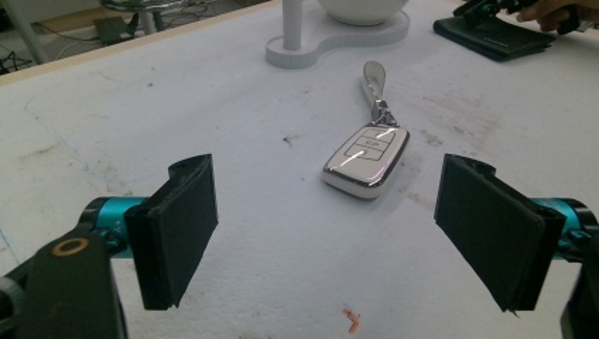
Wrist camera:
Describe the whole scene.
A gripper with black padded fingers and teal parts reaches over a scuffed white table towards a shiny key fob with a strap. Behind it are a white stand and the base of a white rounded object, with a dark, flat item at the upper right. Another dark device and part of a hand show near that item, and cables are visible on the floor at the upper left.

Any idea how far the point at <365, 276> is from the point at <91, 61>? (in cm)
around 34.8 centimeters

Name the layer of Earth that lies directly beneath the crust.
The mantle

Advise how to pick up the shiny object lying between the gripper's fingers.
Grip it gently by its two long sides so the glossy finish isn't scratched and no buttons get pressed.

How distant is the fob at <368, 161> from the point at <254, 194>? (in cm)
around 7.4 centimeters

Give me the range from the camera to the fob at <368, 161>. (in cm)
around 19.4 centimeters

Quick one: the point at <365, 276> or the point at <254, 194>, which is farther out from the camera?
the point at <254, 194>

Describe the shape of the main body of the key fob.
A rounded rectangle

